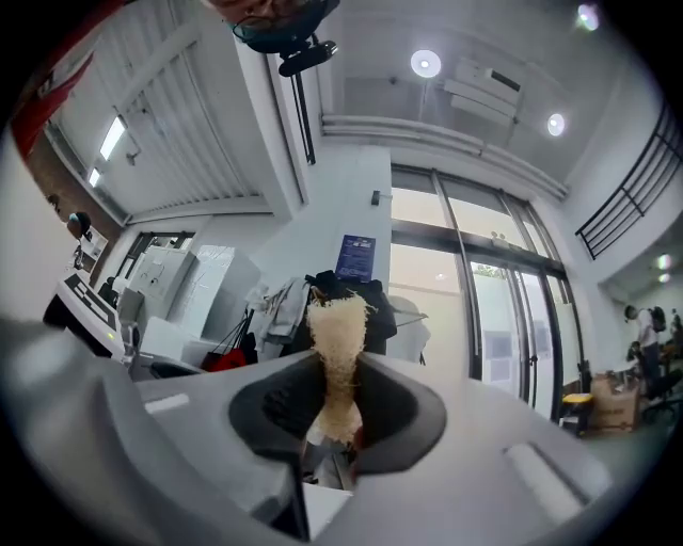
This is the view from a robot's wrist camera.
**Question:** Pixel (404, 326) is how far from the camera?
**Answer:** 0.86 metres

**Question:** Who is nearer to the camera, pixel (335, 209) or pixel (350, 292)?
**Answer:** pixel (350, 292)

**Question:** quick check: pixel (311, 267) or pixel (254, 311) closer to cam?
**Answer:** pixel (254, 311)

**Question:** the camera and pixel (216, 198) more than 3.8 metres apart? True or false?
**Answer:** false

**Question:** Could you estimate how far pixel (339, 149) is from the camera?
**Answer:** 2.58 metres

